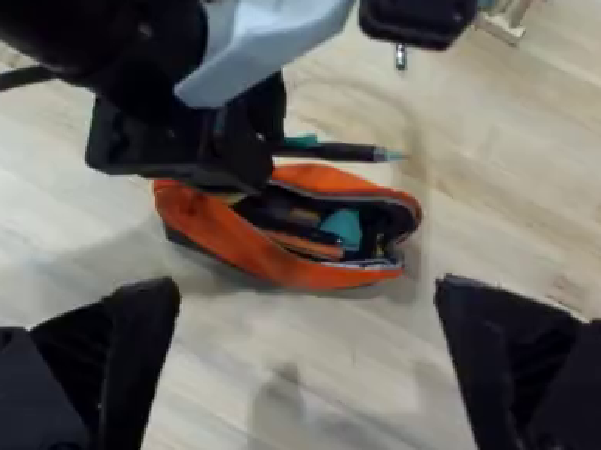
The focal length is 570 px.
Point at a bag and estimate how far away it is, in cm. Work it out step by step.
Location: (312, 235)
Edges: (165, 227), (416, 227)
Apparent size = 416 - 165 = 251 px
True size ~ 21.9 cm
Depth = focal length * true size / apparent size = 570 * 21.9 / 251 = 49.7 cm
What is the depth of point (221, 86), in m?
0.215
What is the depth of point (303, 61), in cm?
57.6
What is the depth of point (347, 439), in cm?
49.6
